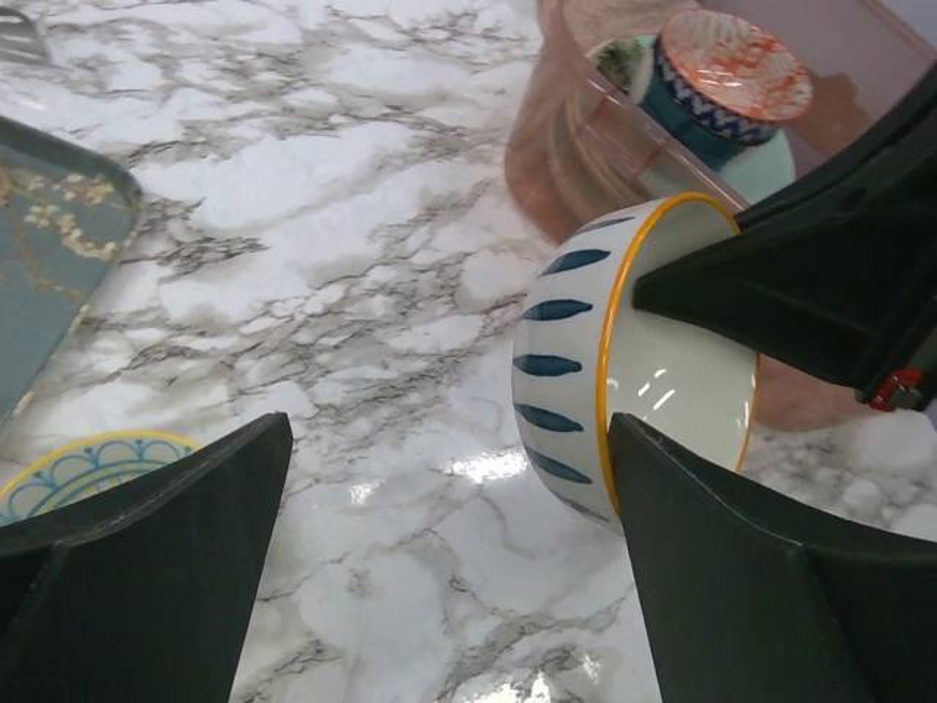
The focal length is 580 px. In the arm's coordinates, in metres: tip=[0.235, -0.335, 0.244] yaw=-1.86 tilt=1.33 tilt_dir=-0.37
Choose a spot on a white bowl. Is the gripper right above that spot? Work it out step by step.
White bowl: pixel (596, 358)
Going straight down, the gripper lands at: (348, 544)
Error right in the picture ≈ 0.033 m
Error up in the picture ≈ 0.015 m
Picture right, in the arm's axes = (cos(yaw), sin(yaw)) = (cos(-1.86), sin(-1.86)) = (-0.285, -0.958)
Picture up, in the arm's axes = (-sin(yaw), cos(yaw)) = (0.958, -0.285)
Move = error right × picture right + error up × picture up = 0.033 × (-0.285, -0.958) + 0.015 × (0.958, -0.285) = (0.005, -0.036) m
New position = tip + move = (0.235, -0.335) + (0.005, -0.036) = (0.240, -0.371) m
Length of the move = √(0.005² + (-0.036)²) = 0.036 m
Lined up (within 0.02 m)? 0.036 ≥ 0.02, so no
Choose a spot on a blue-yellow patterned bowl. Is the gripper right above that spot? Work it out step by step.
Blue-yellow patterned bowl: pixel (103, 462)
Going straight down, the gripper lands at: (348, 544)
Error right in the picture ≈ -0.130 m
Error up in the picture ≈ 0.030 m
Picture right, in the arm's axes = (cos(yaw), sin(yaw)) = (cos(-1.86), sin(-1.86)) = (-0.285, -0.958)
Picture up, in the arm's axes = (-sin(yaw), cos(yaw)) = (0.958, -0.285)
Move = error right × picture right + error up × picture up = -0.130 × (-0.285, -0.958) + 0.030 × (0.958, -0.285) = (0.066, 0.116) m
New position = tip + move = (0.235, -0.335) + (0.066, 0.116) = (0.301, -0.219) m
Length of the move = √(0.066² + 0.116²) = 0.133 m
Lined up (within 0.02 m)? 0.133 ≥ 0.02, so no
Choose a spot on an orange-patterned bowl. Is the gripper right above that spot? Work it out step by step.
Orange-patterned bowl: pixel (726, 69)
Going straight down, the gripper lands at: (348, 544)
Error right in the picture ≈ 0.252 m
Error up in the picture ≈ 0.353 m
Picture right, in the arm's axes = (cos(yaw), sin(yaw)) = (cos(-1.86), sin(-1.86)) = (-0.285, -0.958)
Picture up, in the arm's axes = (-sin(yaw), cos(yaw)) = (0.958, -0.285)
Move = error right × picture right + error up × picture up = 0.252 × (-0.285, -0.958) + 0.353 × (0.958, -0.285) = (0.266, -0.342) m
New position = tip + move = (0.235, -0.335) + (0.266, -0.342) = (0.501, -0.677) m
Length of the move = √(0.266² + (-0.342)²) = 0.433 m
Lined up (within 0.02 m)? 0.433 ≥ 0.02, so no
